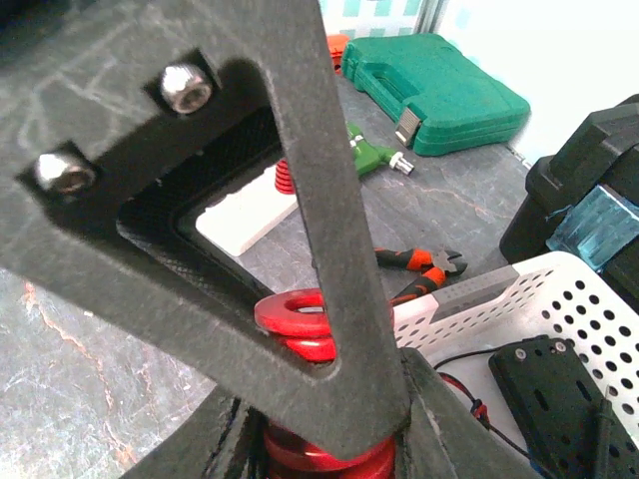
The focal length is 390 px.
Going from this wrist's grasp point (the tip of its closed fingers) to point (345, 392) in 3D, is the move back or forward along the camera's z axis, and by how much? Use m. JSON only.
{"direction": "back", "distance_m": 0.035}

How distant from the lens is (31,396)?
0.27 m

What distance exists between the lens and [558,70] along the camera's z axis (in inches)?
20.01

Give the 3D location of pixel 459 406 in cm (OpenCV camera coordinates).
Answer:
(2.4, 2.8, 6.4)

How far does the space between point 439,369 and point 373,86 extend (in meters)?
0.41

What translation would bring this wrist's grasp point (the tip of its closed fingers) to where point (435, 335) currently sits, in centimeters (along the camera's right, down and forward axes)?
(9.4, 4.5, 21.4)

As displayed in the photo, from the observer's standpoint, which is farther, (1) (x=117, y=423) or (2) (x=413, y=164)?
(2) (x=413, y=164)

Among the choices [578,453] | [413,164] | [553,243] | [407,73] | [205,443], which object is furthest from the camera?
[407,73]

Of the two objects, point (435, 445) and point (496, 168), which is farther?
point (496, 168)

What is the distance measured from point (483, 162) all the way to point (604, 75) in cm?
16.4

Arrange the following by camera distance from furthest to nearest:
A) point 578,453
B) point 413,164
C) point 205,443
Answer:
point 413,164 > point 578,453 > point 205,443

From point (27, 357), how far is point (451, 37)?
722mm

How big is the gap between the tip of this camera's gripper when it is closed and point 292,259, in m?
0.29

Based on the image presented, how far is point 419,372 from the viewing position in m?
0.08

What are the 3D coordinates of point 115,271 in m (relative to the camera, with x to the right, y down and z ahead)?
(-0.028, 0.005, 0.054)

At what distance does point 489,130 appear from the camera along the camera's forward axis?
1.727ft

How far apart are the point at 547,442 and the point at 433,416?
27.6 centimetres

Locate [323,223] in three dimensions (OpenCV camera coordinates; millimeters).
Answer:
(1, -2, 56)

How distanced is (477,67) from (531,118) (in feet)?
0.38

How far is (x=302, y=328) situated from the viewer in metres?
0.07

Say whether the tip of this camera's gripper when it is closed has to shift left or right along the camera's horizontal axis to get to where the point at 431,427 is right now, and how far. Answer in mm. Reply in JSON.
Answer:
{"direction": "right", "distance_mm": 16}

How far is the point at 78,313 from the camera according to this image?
1.039 feet

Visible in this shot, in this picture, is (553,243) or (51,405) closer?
(51,405)

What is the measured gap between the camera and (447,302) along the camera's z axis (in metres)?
0.27

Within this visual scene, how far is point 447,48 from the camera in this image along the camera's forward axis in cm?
62.7

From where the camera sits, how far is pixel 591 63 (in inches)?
18.60

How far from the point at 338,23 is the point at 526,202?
448 millimetres
